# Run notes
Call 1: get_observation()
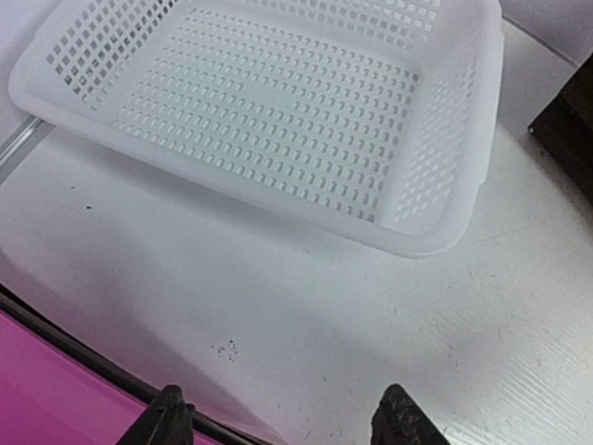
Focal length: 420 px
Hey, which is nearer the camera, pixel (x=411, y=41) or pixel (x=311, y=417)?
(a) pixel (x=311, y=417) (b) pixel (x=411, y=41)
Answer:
(a) pixel (x=311, y=417)
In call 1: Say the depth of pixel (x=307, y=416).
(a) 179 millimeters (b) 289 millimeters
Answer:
(b) 289 millimeters
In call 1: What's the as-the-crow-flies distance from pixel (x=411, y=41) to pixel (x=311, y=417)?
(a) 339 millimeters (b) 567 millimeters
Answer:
(a) 339 millimeters
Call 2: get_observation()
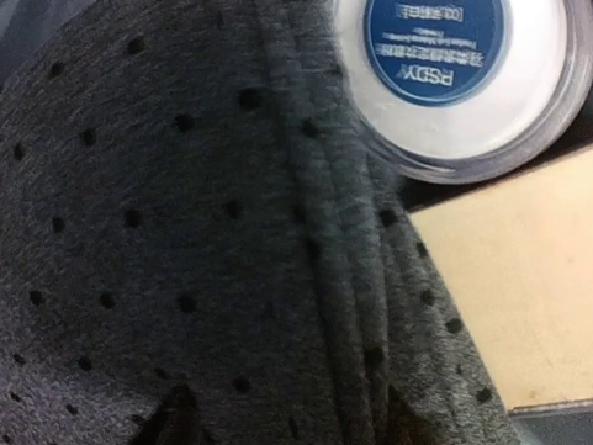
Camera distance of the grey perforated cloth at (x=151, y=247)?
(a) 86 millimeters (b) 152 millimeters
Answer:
(a) 86 millimeters
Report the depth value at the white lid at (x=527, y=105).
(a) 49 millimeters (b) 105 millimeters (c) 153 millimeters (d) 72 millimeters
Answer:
(d) 72 millimeters
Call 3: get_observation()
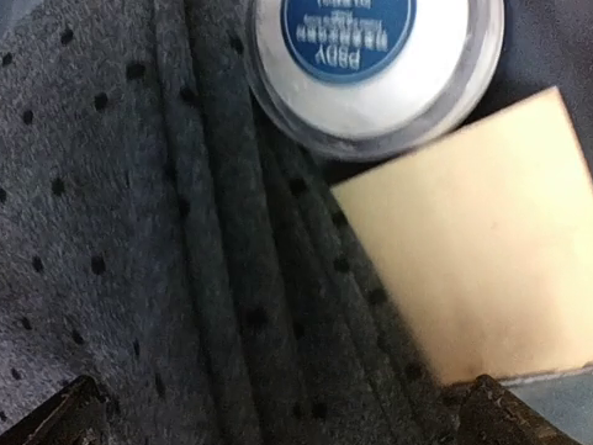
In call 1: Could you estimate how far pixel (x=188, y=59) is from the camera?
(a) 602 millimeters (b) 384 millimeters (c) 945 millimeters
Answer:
(b) 384 millimeters
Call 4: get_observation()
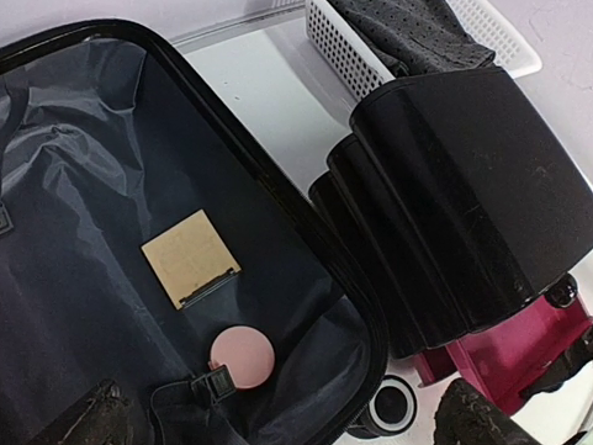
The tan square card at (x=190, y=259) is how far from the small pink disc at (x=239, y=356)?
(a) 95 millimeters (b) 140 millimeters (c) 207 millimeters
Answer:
(a) 95 millimeters
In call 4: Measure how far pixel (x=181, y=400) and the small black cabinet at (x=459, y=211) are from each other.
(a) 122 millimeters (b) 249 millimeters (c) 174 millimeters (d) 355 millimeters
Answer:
(b) 249 millimeters
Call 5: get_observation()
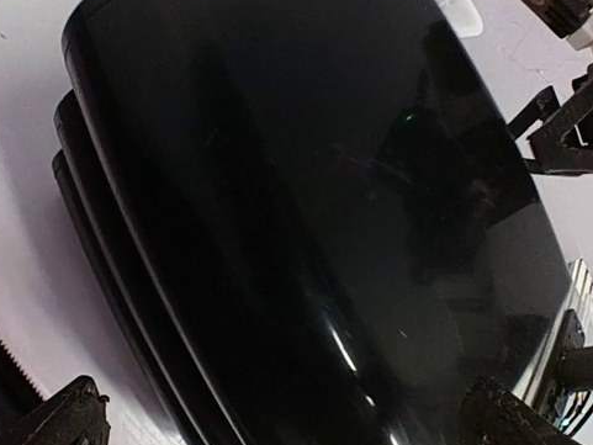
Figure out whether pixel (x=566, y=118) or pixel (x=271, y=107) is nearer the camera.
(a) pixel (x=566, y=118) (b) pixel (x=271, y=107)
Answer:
(b) pixel (x=271, y=107)
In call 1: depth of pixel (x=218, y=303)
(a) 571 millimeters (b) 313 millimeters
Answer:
(b) 313 millimeters
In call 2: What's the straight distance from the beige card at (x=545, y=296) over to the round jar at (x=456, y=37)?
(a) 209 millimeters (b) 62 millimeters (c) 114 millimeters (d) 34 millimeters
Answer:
(b) 62 millimeters
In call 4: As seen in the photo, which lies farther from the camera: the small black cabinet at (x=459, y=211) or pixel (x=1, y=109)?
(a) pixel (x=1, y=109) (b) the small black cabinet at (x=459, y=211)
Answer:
(a) pixel (x=1, y=109)
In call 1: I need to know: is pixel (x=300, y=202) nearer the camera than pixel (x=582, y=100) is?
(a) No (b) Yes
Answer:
(b) Yes
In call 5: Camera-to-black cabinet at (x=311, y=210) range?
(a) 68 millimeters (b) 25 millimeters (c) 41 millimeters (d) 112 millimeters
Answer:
(d) 112 millimeters
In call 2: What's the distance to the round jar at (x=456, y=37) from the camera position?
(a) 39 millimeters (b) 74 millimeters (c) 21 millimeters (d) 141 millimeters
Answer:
(b) 74 millimeters
